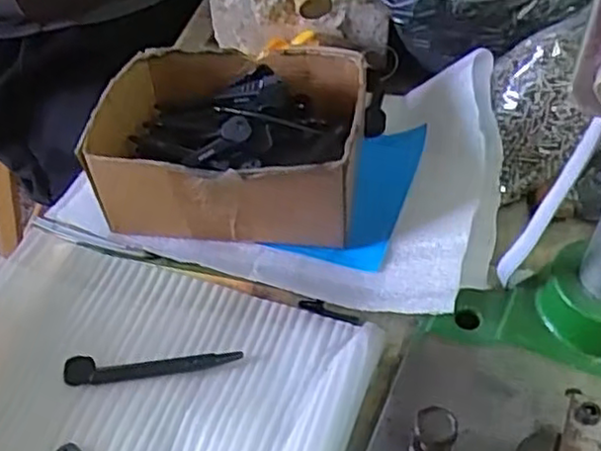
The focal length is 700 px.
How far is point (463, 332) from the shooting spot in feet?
1.221

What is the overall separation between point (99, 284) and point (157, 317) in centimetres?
4.5

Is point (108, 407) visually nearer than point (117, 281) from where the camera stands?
Yes

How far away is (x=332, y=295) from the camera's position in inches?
16.10

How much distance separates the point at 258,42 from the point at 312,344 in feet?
0.866

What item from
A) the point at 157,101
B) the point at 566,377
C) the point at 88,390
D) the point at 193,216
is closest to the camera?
the point at 566,377

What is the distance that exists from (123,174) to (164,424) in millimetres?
143

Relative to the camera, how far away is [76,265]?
43.3cm

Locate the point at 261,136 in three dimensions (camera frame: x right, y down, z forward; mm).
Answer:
(-24, -53, 424)

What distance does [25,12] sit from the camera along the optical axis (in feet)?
2.200

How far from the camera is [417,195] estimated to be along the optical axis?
0.443 m

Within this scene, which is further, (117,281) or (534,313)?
(117,281)

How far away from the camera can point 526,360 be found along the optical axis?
348 mm

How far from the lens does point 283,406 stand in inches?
14.36

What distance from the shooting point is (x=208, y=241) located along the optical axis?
17.30 inches

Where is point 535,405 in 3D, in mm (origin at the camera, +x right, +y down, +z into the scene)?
(105, 81, 318)

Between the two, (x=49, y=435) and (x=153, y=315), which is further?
(x=153, y=315)

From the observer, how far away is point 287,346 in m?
0.394

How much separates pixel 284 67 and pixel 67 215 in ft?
0.575

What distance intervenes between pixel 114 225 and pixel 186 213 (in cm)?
5.6

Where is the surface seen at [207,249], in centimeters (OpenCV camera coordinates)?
(-5.8, 1.5, 43.7)

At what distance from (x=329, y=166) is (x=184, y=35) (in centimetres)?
29.3

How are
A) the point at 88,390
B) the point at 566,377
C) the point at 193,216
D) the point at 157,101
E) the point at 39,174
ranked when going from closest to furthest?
1. the point at 566,377
2. the point at 88,390
3. the point at 193,216
4. the point at 157,101
5. the point at 39,174
